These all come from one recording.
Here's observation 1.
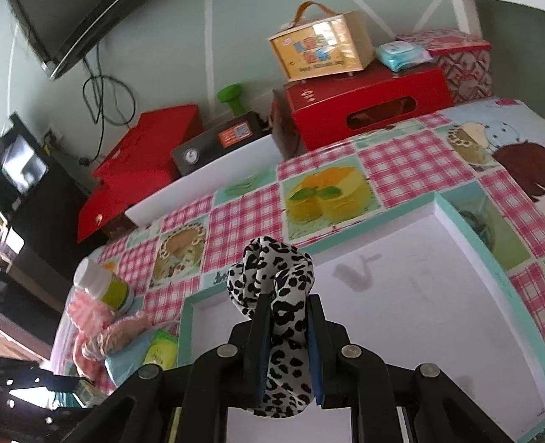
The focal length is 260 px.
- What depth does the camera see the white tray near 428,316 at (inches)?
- Approximately 6.8 inches.
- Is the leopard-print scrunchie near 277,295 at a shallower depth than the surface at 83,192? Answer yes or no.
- Yes.
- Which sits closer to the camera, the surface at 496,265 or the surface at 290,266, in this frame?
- Looks like the surface at 290,266.
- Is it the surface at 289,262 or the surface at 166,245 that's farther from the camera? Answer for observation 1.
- The surface at 166,245 is deeper.
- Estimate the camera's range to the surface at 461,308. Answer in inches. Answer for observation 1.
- I'd say 6.3 inches.
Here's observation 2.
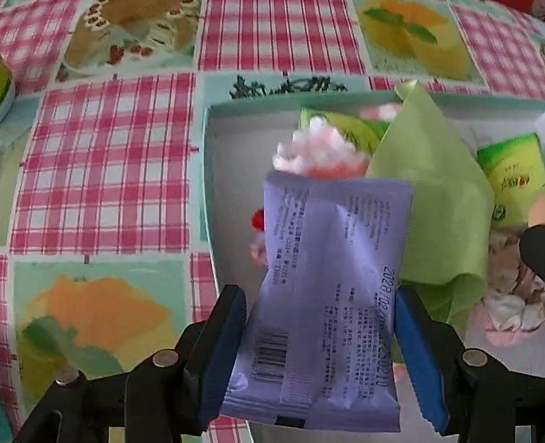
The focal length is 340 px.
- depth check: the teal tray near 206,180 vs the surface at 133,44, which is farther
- The surface at 133,44, it's more distant.
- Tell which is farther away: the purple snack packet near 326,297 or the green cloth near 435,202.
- Looks like the green cloth.
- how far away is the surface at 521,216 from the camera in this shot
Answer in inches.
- It's about 6.6 inches away.
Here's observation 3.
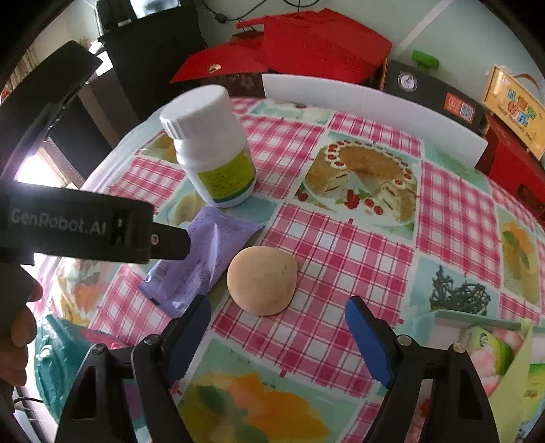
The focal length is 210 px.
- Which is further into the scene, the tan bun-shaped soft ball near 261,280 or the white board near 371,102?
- That would be the white board.
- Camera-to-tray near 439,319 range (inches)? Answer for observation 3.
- Estimated at 4.6 inches.
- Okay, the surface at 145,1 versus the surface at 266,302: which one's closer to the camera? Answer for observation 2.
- Looks like the surface at 266,302.
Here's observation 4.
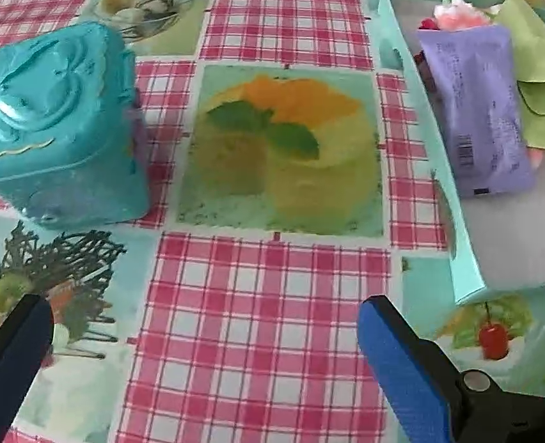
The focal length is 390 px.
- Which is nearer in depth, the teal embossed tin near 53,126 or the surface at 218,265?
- The nearer one is the teal embossed tin near 53,126.
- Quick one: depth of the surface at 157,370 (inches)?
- Roughly 6.8 inches from the viewpoint.
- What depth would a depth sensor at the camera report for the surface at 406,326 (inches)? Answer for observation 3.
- It's roughly 4.8 inches from the lens.
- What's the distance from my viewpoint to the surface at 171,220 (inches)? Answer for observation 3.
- 7.6 inches, roughly.
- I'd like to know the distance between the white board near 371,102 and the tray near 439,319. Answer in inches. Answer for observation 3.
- I'd say 12.0 inches.
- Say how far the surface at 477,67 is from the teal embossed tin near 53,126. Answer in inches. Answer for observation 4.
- That's roughly 8.8 inches.
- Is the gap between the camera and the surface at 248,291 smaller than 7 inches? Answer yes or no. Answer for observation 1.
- Yes.
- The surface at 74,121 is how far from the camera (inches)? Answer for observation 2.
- Looks like 8.0 inches.
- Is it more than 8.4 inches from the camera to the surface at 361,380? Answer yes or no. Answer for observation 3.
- No.
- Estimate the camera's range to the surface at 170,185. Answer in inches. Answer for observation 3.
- It's about 8.5 inches away.
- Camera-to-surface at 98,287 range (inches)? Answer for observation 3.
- The depth is 6.5 inches.
